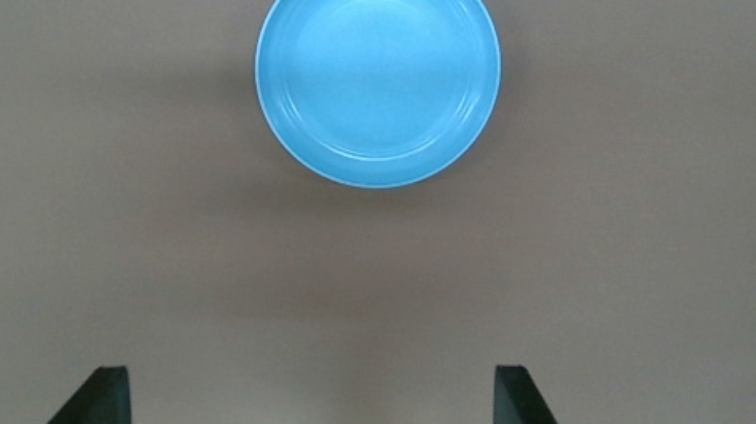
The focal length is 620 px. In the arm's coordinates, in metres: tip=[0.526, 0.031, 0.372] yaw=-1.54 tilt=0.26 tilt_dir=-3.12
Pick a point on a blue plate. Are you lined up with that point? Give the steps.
Blue plate: pixel (377, 54)
Going straight down, the gripper lands at: (340, 68)
Offset right in the picture ~ 0.031 m
Offset up in the picture ~ 0.011 m
Picture right, in the arm's axes = (cos(yaw), sin(yaw)) = (cos(-1.54), sin(-1.54)) = (0.031, -1.000)
Picture up, in the arm's axes = (-sin(yaw), cos(yaw)) = (1.000, 0.031)
Move = offset right * picture right + offset up * picture up = 0.031 * (0.031, -1.000) + 0.011 * (1.000, 0.031) = (0.012, -0.031) m
Target = tip + move = (0.526, 0.031) + (0.012, -0.031) = (0.538, 0.000) m
Length of the move = sqrt(0.012**2 + (-0.031)**2) = 0.033 m
Lined up (within 0.02 m)? 0.033 >= 0.02, so no
